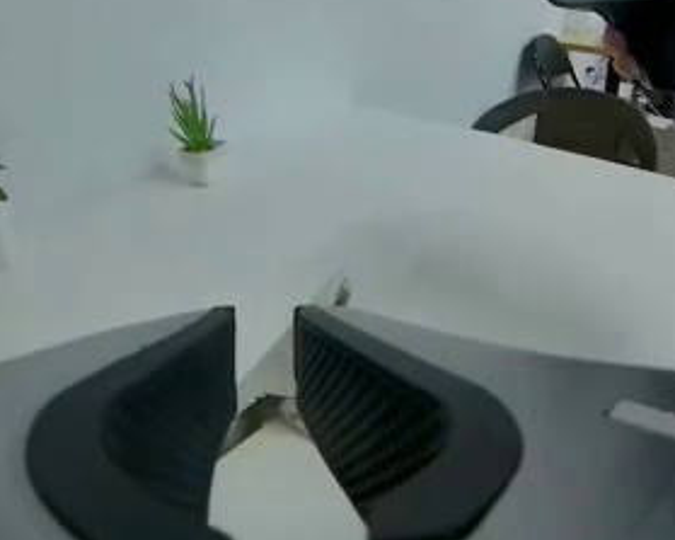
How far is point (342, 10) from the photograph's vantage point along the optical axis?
54.9 centimetres

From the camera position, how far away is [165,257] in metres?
0.33

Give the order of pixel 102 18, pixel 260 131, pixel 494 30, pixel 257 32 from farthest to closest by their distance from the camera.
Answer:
1. pixel 494 30
2. pixel 260 131
3. pixel 257 32
4. pixel 102 18

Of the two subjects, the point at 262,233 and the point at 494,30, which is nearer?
the point at 262,233

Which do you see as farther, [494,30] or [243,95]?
[494,30]

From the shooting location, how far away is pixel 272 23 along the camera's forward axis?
467 millimetres

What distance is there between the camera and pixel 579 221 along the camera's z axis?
35.6 centimetres

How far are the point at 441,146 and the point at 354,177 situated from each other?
0.503 feet

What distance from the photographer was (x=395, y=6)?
0.64 m

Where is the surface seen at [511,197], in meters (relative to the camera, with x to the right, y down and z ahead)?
(0.194, -0.070, 0.395)

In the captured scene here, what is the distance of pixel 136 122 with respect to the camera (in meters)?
0.40

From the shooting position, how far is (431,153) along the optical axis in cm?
48.5

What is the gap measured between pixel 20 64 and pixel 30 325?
294 mm

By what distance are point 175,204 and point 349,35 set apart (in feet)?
1.53

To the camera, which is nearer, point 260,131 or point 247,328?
point 247,328

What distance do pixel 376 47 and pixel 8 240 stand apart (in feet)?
2.32

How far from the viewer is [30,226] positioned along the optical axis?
13.78 inches

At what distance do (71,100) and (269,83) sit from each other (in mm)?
308

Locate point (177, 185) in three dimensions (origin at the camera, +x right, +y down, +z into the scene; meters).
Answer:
(-0.204, -0.100, 0.431)

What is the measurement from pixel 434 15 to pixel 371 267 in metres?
0.76

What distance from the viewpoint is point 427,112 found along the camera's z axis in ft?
2.88

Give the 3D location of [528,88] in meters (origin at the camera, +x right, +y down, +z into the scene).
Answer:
(0.857, -0.710, 1.388)

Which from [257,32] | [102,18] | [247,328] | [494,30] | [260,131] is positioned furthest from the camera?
[494,30]
